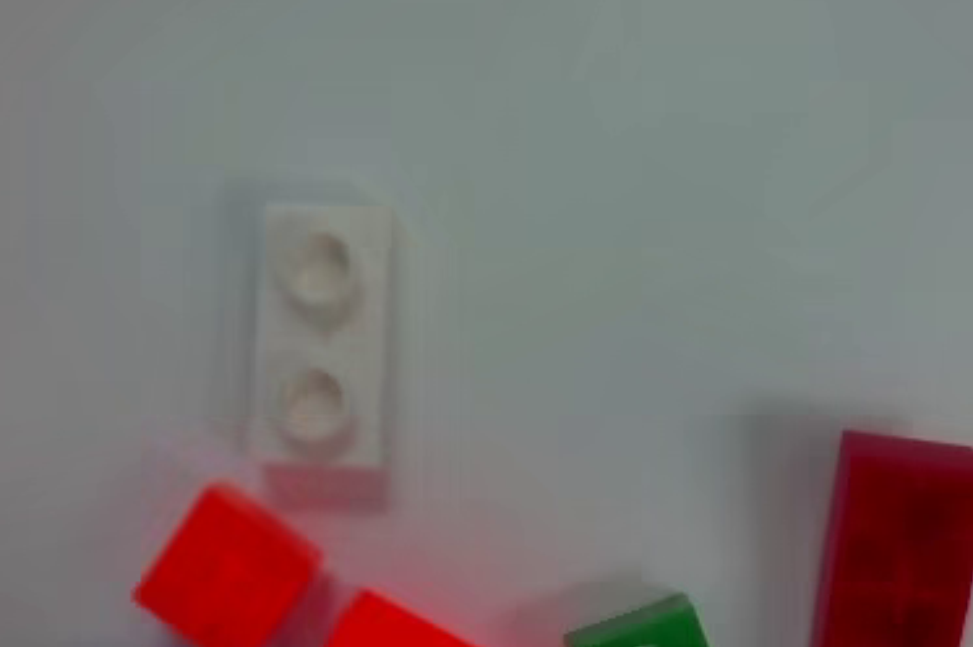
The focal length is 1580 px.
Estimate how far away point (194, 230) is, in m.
0.197
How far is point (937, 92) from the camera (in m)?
0.193
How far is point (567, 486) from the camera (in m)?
0.192
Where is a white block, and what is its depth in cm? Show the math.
Pixel: (322, 283)
Opposite edges: (315, 502), (324, 208)
Size in the image = sqrt((324 - 315)**2 + (502 - 208)**2) = 294 px
Actual size ~ 3.6 cm
Depth = focal length * actual size / size in the image = 1580 * 3.6 / 294 = 19.3 cm
